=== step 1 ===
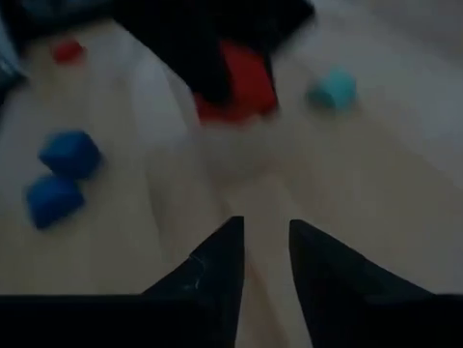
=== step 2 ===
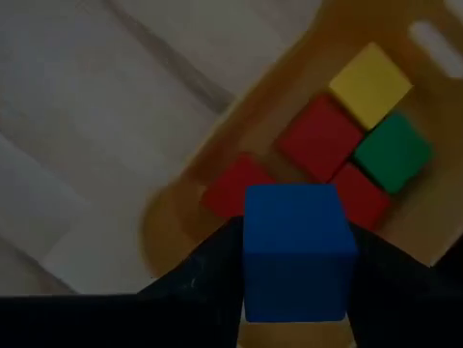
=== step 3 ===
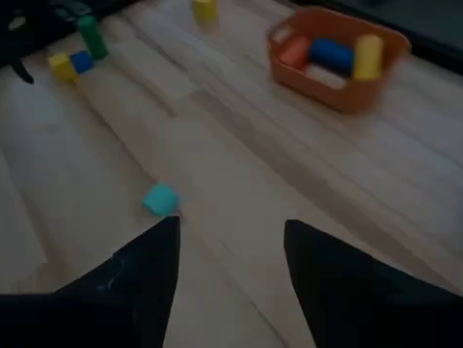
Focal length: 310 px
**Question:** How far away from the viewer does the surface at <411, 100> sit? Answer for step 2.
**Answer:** The depth is 151 mm.

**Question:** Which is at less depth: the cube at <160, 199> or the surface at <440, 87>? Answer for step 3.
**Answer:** The cube at <160, 199>.

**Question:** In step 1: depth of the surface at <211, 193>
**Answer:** Roughly 231 mm from the viewpoint.

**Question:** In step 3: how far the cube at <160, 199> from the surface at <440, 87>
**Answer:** About 371 mm.

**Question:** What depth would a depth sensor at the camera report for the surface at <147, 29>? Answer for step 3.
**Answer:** 559 mm.

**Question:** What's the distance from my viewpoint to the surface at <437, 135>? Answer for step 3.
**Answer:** 369 mm, roughly.

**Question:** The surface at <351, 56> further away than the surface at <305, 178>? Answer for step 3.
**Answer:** yes

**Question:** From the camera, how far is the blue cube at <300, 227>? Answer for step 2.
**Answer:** The camera is 85 mm from the blue cube at <300, 227>.

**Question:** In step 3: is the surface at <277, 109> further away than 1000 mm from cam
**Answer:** no

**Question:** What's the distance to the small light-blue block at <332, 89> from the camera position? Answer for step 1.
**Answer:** Roughly 263 mm from the viewpoint.

